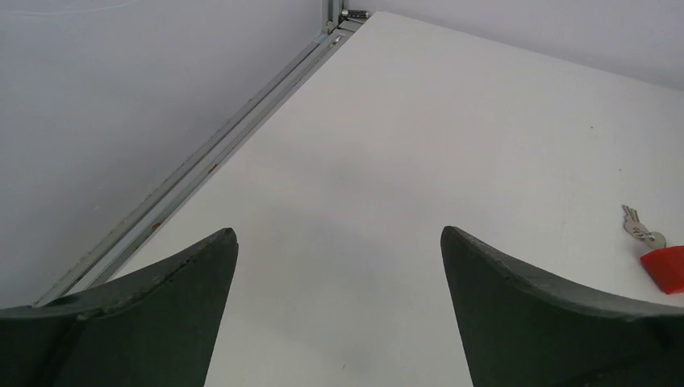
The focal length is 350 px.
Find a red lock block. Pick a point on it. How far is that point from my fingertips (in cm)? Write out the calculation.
Where the fingertips would meet: pixel (338, 235), depth ≈ 14.9 cm
Red lock block: pixel (663, 261), depth ≈ 25.9 cm
Forward = object depth - fingertip depth = 25.9 - 14.9 = 11.0 cm
Right of the fingertips ≈ 24.3 cm
Down from the fingertips ≈ 3.3 cm
Distance = √(forward² + right² + down²) = √(11.0² + 24.3² + 3.3²) = 26.9 cm
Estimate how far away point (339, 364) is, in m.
0.224
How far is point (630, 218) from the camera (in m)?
0.302
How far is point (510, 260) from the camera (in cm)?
10.7
